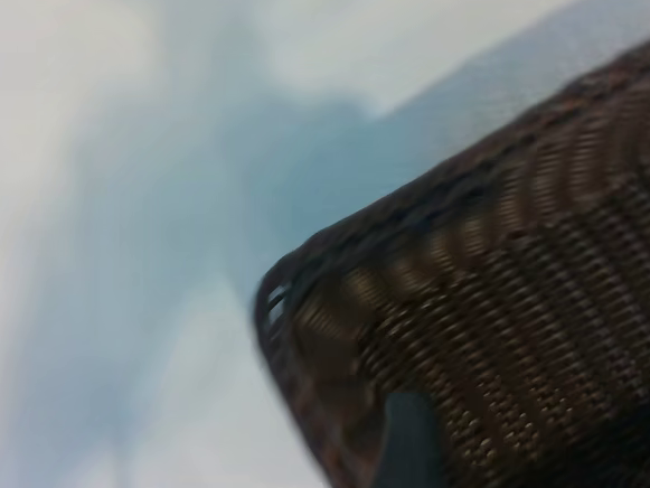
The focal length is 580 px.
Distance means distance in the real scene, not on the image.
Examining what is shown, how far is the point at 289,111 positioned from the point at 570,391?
187 mm

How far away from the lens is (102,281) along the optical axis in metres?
0.280

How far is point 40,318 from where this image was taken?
27.8 cm

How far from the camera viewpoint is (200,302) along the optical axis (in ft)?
0.906

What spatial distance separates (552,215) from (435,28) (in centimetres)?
10.9

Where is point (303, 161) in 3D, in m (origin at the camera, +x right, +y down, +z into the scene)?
(-0.010, -0.040, 0.284)

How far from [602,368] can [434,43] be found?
17.5 cm

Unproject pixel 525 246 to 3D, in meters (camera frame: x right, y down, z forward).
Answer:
(0.095, 0.001, 0.276)

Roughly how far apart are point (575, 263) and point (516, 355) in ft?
0.170

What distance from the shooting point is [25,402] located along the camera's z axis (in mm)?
273

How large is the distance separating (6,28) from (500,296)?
0.282m

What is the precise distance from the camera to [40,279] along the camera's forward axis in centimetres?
28.1

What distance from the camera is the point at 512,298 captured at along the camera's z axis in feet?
0.898

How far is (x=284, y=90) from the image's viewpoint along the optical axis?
0.286m

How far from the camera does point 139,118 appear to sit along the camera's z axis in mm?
290

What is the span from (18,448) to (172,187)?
0.454 feet

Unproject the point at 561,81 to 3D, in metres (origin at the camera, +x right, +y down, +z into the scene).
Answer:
(0.116, -0.080, 0.284)

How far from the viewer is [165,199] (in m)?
0.284
